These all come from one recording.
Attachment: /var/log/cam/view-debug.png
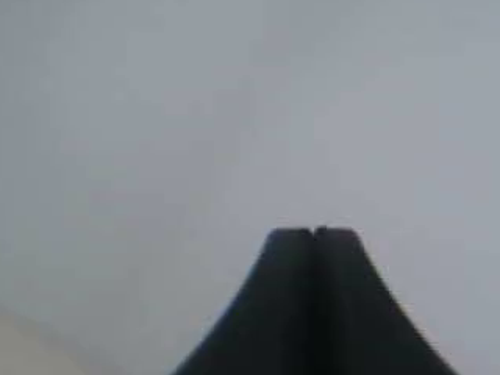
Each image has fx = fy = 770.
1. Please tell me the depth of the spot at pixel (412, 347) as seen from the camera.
8.5 centimetres
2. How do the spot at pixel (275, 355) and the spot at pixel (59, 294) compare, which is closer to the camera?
The spot at pixel (275, 355)
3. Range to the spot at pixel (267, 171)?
62.0 centimetres
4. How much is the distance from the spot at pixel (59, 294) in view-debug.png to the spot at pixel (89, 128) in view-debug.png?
14.4 centimetres
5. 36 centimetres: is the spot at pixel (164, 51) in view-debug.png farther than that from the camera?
Yep
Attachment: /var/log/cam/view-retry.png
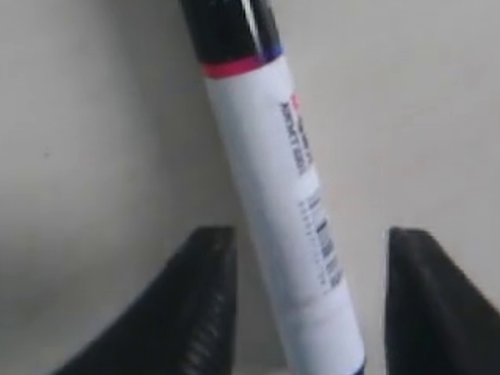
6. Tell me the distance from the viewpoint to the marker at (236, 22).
12.0 centimetres
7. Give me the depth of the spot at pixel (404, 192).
14.7 centimetres
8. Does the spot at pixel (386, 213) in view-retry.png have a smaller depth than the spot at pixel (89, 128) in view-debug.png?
Yep
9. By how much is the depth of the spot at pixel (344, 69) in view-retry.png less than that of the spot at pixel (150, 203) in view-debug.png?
50.4 centimetres
